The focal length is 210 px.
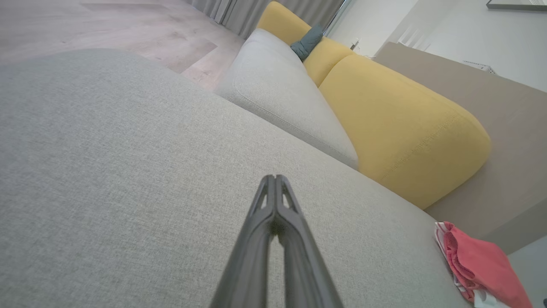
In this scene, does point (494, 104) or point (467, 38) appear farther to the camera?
point (467, 38)

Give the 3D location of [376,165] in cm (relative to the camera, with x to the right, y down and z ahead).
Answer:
(38.3, 0.8, 77.2)

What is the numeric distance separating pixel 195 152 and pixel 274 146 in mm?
159

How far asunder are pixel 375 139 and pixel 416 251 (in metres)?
0.534

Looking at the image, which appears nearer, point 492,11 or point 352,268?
point 352,268

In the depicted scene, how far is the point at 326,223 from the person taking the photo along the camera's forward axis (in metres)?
0.290

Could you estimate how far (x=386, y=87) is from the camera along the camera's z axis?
0.920m

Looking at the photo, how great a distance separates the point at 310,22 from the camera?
3214 mm

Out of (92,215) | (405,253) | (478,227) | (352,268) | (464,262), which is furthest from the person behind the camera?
(478,227)

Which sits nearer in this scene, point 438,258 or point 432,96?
point 438,258

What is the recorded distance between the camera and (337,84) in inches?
52.78

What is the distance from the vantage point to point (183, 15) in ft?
7.686

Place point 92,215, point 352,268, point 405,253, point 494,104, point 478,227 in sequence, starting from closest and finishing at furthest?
point 92,215
point 352,268
point 405,253
point 478,227
point 494,104

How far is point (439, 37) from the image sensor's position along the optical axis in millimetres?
1518

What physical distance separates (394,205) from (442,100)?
0.478 metres

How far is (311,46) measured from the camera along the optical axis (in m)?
2.226

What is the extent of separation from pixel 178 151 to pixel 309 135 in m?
0.500

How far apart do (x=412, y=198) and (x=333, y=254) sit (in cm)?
69.0

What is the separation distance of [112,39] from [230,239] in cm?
142.7

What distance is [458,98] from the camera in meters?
0.917

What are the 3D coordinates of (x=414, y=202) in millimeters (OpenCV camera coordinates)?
(548, 155, 795)

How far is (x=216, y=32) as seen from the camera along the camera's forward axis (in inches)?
102.34

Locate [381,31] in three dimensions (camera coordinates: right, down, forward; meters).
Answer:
(0.947, -1.152, 1.776)
